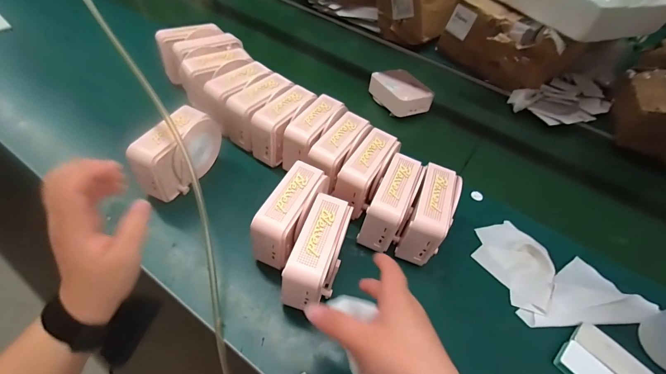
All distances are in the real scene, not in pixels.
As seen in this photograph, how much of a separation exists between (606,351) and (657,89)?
0.637m

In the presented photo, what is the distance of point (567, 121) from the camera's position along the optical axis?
0.759 meters

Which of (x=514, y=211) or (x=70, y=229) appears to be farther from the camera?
(x=514, y=211)

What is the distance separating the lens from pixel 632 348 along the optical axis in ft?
1.409

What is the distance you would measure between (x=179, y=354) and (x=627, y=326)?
0.708m

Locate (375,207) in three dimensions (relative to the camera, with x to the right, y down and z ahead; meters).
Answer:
(0.055, 0.027, 0.425)

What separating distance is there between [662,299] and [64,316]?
2.341ft

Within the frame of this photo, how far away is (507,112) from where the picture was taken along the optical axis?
78.8 centimetres

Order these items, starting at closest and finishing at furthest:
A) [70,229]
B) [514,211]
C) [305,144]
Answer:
1. [70,229]
2. [305,144]
3. [514,211]

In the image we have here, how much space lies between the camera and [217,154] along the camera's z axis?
0.549 meters

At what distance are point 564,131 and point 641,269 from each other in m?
0.349

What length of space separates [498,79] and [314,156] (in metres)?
0.622

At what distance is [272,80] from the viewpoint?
22.48 inches

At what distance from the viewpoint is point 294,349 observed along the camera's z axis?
0.397 metres

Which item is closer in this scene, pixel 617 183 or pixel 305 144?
pixel 305 144

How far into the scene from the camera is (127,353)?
1.163ft

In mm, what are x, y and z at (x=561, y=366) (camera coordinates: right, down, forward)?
(280, 220, 403)

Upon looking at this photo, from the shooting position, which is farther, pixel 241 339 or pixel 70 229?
pixel 241 339

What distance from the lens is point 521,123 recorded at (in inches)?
30.25

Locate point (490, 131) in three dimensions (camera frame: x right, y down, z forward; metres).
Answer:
(0.357, -0.126, 0.748)

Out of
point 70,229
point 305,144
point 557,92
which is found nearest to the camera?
point 70,229

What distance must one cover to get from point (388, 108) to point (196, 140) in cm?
41.0

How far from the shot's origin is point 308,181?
0.435 meters
